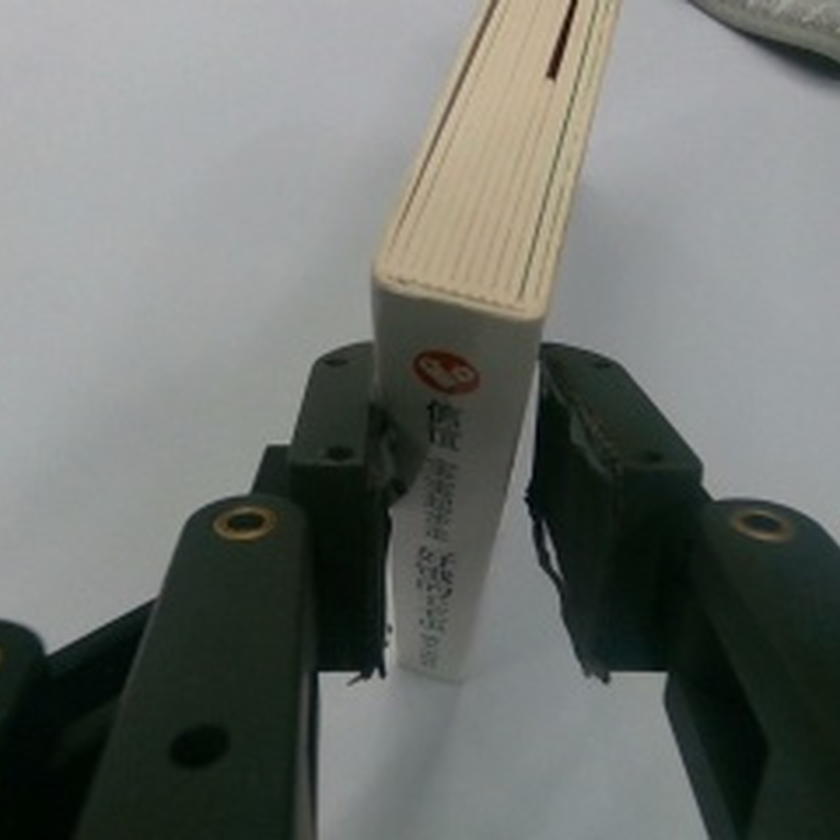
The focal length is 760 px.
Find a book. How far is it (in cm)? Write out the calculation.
Pixel: (495, 264)
Endpoints: (373, 304), (537, 342)
Apparent span = sqrt((537 - 373)^2 + (342 - 304)^2) = 168 px
Physical span: about 1.7 cm
Distance = focal length * physical span / apparent span = 760 * 1.7 / 168 = 7.7 cm
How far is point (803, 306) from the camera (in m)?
0.234
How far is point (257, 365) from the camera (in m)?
0.216
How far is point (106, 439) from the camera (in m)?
0.203
